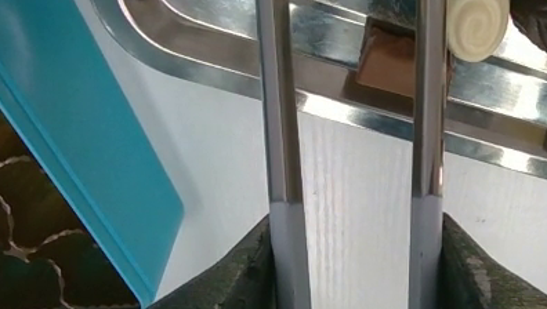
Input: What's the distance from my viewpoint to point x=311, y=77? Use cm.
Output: ~24.1cm
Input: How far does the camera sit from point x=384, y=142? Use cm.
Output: ~26.6cm
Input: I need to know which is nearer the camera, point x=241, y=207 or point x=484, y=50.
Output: point x=484, y=50
